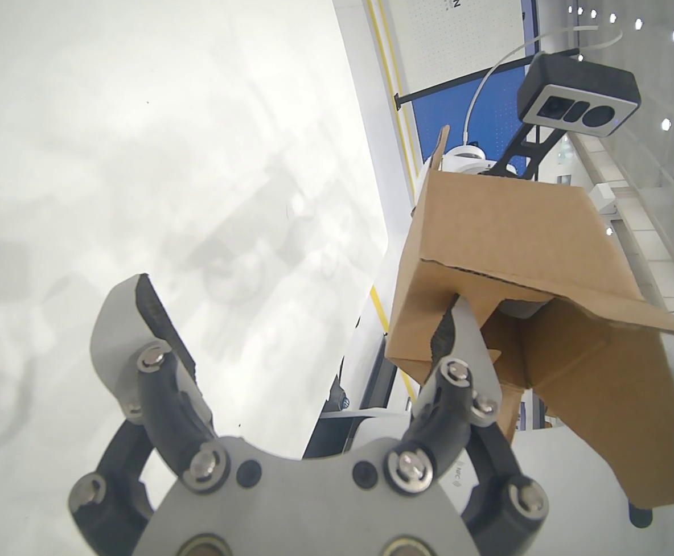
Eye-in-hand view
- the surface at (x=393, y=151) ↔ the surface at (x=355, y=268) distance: 247.6 centimeters
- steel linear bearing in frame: No
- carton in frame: Yes
